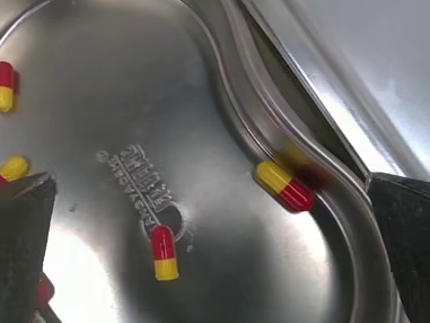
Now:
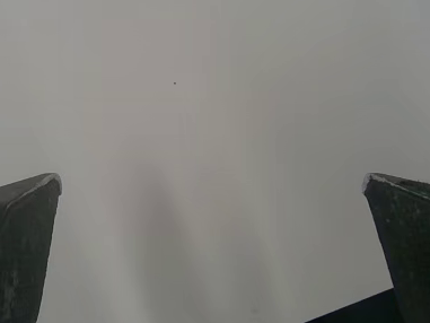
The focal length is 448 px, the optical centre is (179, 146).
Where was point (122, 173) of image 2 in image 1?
out of view
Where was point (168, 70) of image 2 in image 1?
out of view
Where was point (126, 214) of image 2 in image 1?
out of view
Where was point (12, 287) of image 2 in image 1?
on the gripper
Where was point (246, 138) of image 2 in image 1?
out of view
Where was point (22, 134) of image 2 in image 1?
out of view
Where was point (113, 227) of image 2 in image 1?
out of view
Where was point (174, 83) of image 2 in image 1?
out of view
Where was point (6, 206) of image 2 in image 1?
on the gripper
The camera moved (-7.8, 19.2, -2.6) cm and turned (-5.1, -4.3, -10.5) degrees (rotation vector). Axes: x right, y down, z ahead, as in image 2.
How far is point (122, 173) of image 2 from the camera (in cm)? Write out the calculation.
In image 1: out of view, so can't triangulate
Depth ≈ 17.0 cm
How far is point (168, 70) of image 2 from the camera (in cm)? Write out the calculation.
In image 1: out of view, so can't triangulate
Depth ≈ 17.3 cm
